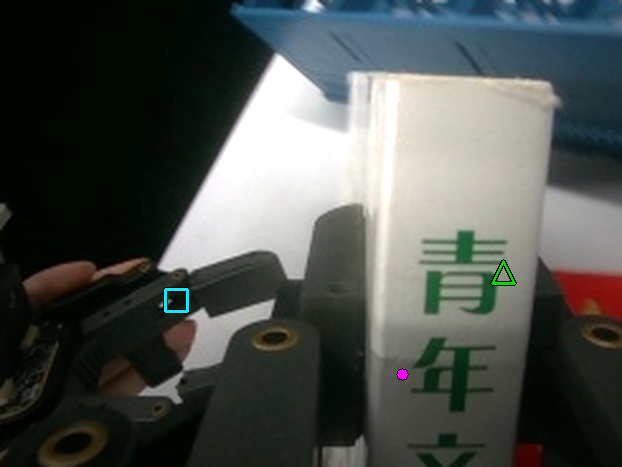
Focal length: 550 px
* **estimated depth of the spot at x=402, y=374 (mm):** 70
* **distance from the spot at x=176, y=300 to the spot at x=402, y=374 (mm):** 191
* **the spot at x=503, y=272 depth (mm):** 67
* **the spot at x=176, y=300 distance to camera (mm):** 248
